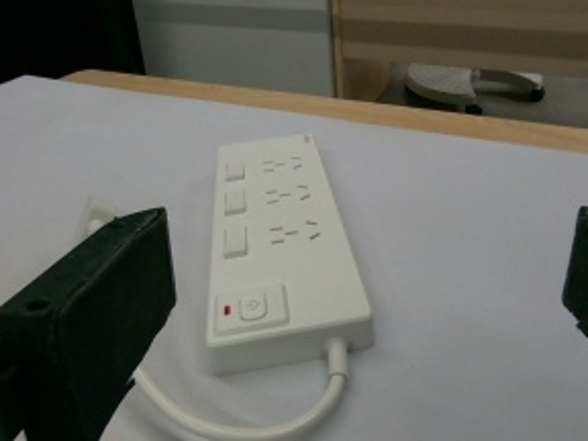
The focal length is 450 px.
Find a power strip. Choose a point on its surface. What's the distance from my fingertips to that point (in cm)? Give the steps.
Where the fingertips would meet: at (365, 221), depth ≈ 11.2 cm
Power strip: at (286, 299), depth ≈ 23.8 cm
Ahead = object depth − fingertip depth = 23.8 − 11.2 = 12.6 cm
Right of the fingertips ≈ -3.2 cm
Down from the fingertips ≈ 4.9 cm
Total distance = √(ahead² + right² + down²) = √(12.6² + (-3.2)² + 4.9²) = 13.9 cm
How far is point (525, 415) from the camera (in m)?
0.201
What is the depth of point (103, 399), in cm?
6.8
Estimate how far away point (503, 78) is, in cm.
190.5
